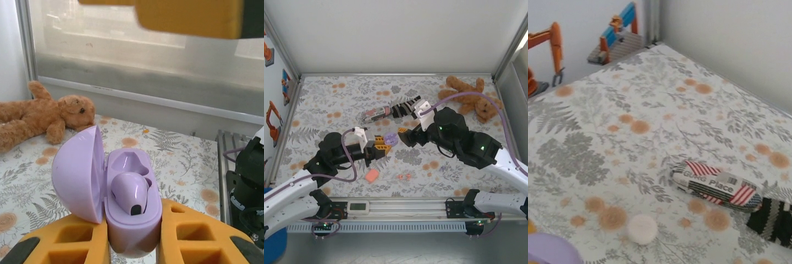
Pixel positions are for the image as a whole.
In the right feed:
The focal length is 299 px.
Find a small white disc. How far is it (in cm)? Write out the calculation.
Location: (641, 228)
Edges: (631, 218), (652, 239)
Size in pixels = √((652 − 631)² + (239 − 218)²) = 30 px
Physical size ≈ 4.7 cm
Distance from the camera = focal length × physical size / size in pixels = 299 × 4.7 / 30 = 46.8 cm
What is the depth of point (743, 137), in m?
0.632
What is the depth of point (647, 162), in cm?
57.3
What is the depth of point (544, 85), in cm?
75.8
